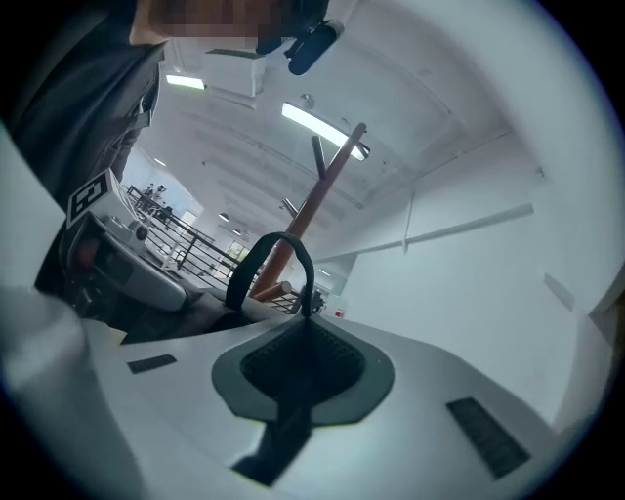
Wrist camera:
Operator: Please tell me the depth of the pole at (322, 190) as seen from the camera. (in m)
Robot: 0.323 m.
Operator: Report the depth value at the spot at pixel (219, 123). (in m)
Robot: About 2.518 m from the camera.
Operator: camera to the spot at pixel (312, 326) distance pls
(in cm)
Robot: 9.5 cm or so.
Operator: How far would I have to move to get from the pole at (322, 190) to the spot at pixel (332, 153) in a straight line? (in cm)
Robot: It's about 265.0 cm.
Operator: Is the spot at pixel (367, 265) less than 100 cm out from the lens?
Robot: No
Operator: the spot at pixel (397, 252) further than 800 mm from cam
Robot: Yes
